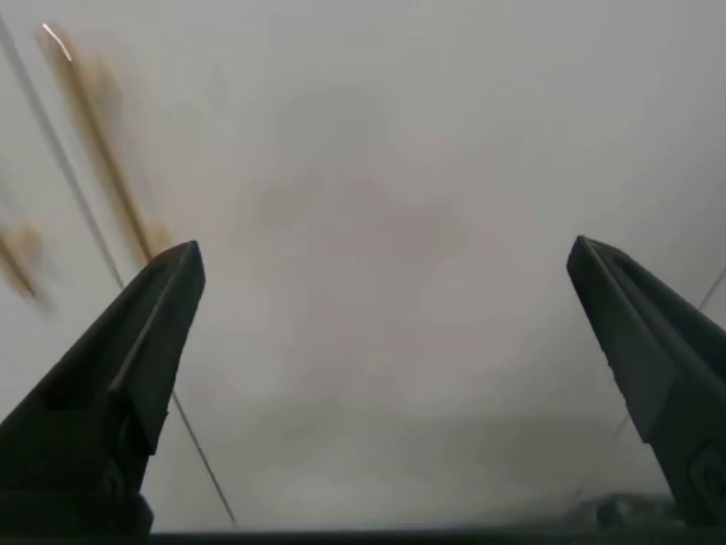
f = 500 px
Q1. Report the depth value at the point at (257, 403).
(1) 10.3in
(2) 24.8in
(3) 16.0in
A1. 3

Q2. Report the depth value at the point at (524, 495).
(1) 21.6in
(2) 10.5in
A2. 1

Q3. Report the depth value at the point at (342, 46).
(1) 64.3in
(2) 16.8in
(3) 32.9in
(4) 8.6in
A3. 4

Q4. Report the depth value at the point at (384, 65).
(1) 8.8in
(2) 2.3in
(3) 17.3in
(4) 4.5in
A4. 1

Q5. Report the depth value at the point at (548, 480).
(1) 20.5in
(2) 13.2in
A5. 1

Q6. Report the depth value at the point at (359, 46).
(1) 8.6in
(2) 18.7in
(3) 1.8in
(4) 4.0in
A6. 1

